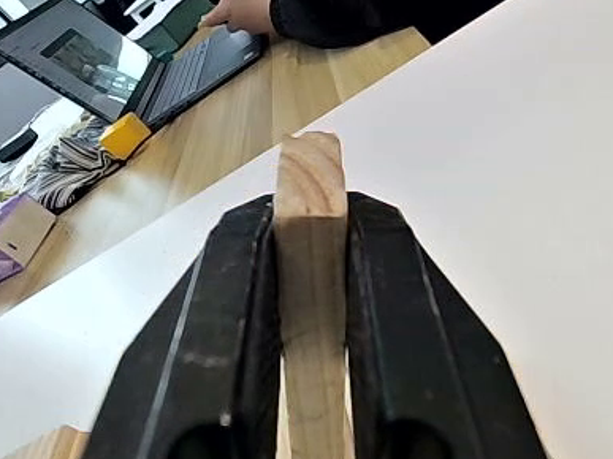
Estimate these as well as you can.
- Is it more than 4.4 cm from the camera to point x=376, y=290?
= yep
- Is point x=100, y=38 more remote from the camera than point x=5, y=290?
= yep
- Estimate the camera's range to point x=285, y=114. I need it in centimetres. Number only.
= 46.9
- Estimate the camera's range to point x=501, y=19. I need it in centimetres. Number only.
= 34.8
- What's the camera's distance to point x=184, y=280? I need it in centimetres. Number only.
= 6.9
